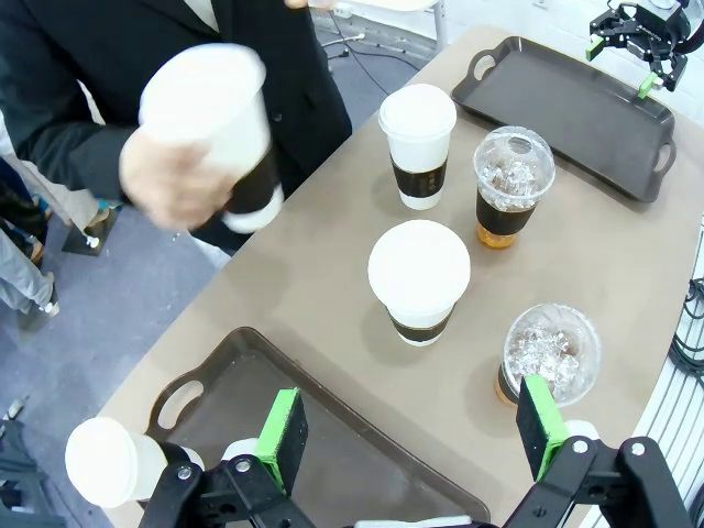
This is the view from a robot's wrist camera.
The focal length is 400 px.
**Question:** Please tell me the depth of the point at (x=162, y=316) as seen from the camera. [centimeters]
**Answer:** Roughly 160.3 cm from the viewpoint.

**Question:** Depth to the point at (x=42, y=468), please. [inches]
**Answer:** The depth is 52.5 in.

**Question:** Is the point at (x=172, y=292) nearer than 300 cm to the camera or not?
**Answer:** Yes.

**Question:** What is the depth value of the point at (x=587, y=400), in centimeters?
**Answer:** About 40.5 cm from the camera.

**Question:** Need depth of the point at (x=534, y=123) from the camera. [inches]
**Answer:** The camera is 23.6 in from the point at (x=534, y=123).

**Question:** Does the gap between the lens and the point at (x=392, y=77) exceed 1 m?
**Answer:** Yes.

